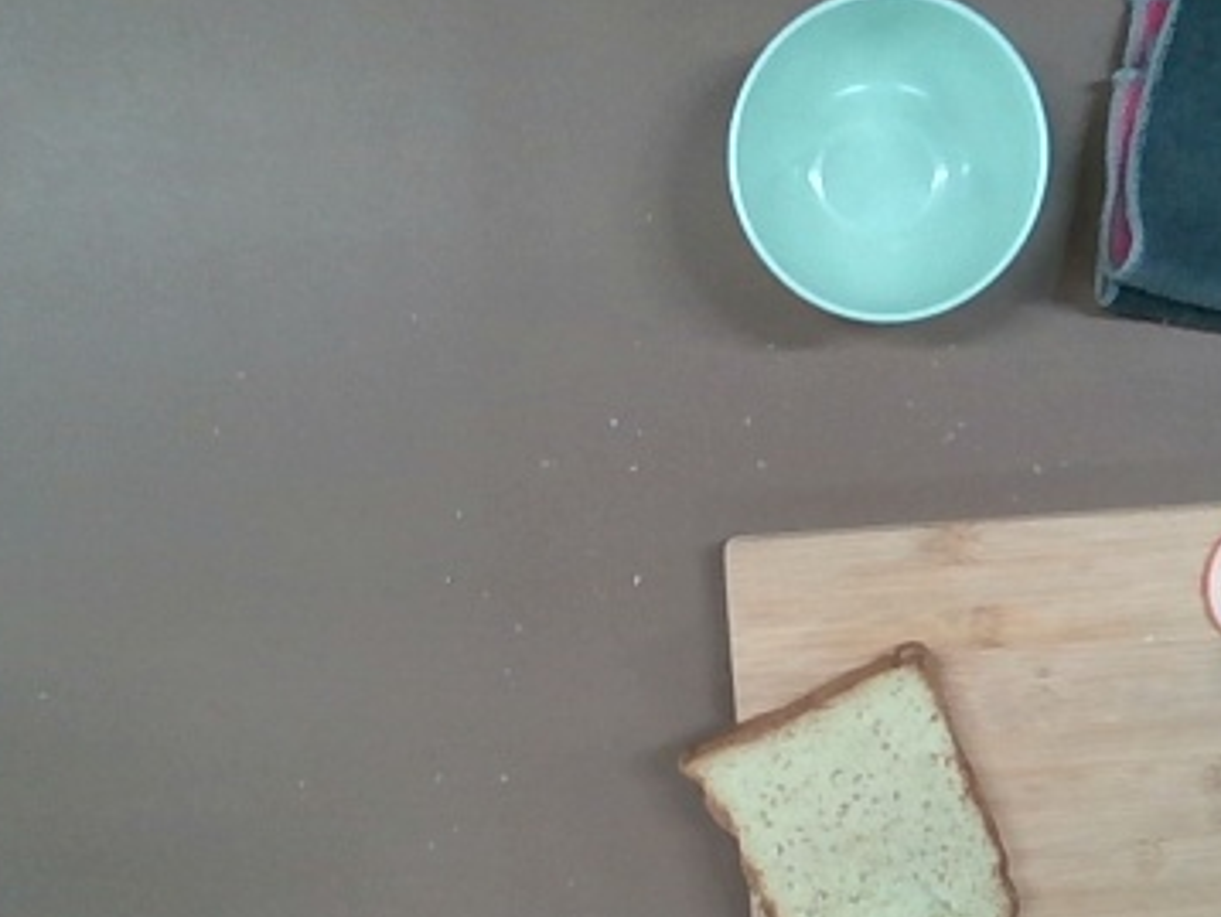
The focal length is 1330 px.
The physical width of the green bowl comes out to 120mm.
The Euclidean distance from the cutting board at 1127,734 to the green bowl at 891,121 measures 277mm.
Measured from the camera, the cutting board is 580mm away.
